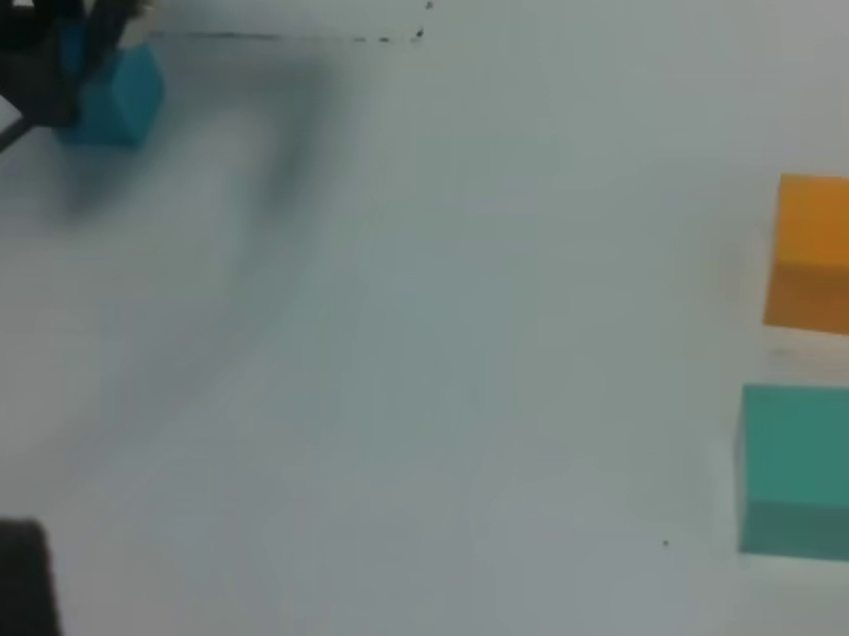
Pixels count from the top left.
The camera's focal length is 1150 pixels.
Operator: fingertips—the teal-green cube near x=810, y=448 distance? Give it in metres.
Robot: 0.257m
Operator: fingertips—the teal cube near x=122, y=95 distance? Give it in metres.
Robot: 0.399m
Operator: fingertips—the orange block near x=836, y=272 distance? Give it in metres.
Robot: 0.302m
